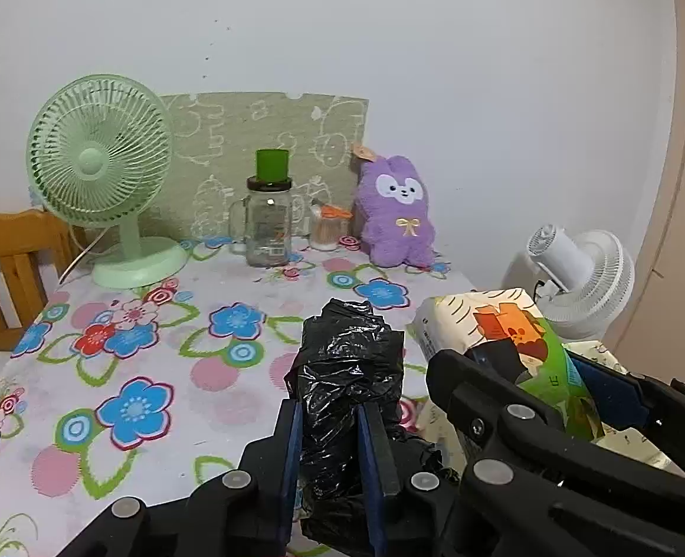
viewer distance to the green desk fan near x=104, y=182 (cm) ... 37.9
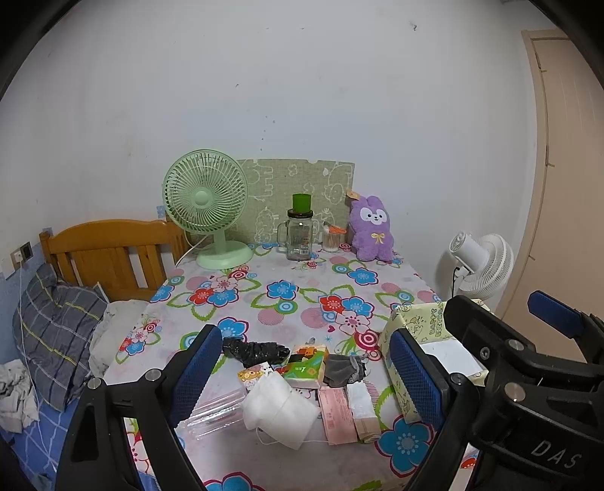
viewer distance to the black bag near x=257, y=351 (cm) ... 33.5
